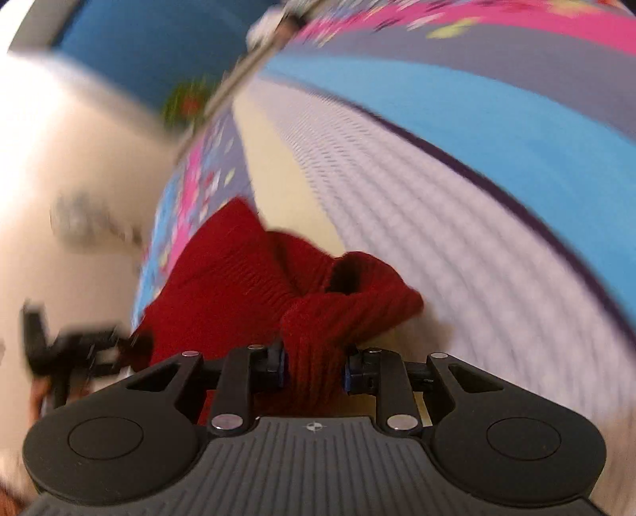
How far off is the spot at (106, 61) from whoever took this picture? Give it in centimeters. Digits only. 155.6
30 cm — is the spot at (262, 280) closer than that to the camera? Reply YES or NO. YES
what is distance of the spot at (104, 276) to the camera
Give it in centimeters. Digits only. 159.8
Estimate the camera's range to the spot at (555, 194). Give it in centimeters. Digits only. 13.4
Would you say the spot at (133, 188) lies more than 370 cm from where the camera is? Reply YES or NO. NO
